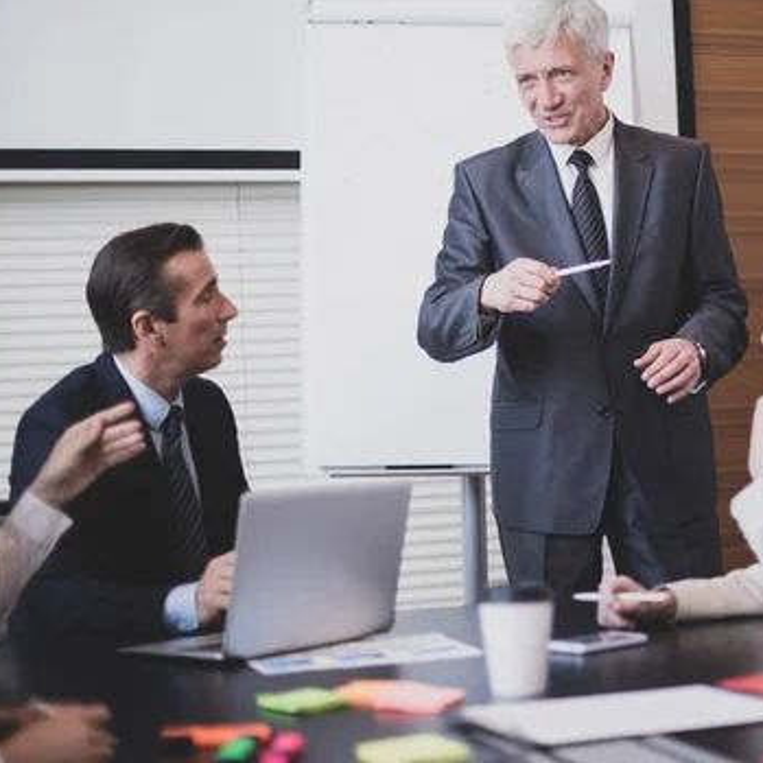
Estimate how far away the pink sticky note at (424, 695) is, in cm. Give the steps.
Edge pixels: (373, 694), (461, 703)
Real size ≈ 9.3 cm
Apparent size = √((461 − 373)² + (703 − 694)²) = 88 px
Focal length ≈ 1460 px
Distance from the camera = focal length × real size / apparent size = 1460 × 9.3 / 88 = 154.3 cm
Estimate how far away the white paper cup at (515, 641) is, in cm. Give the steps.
Edge pixels: (515, 585), (515, 700)
Real size ≈ 12.3 cm
Apparent size = 700 − 585 = 115 px
Distance from the camera = focal length × real size / apparent size = 1460 × 12.3 / 115 = 156.2 cm
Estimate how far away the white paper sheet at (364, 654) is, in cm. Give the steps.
Edge pixels: (248, 665), (476, 646)
Real size ≈ 29.3 cm
Apparent size = √((476 − 248)² + (665 − 646)²) = 229 px
Distance from the camera = focal length × real size / apparent size = 1460 × 29.3 / 229 = 186.8 cm
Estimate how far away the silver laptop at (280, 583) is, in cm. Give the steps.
Edge pixels: (127, 650), (392, 625)
Real size ≈ 34.8 cm
Apparent size = √((392 − 127)² + (650 − 625)²) = 266 px
Distance from the camera = focal length × real size / apparent size = 1460 × 34.8 / 266 = 191.0 cm
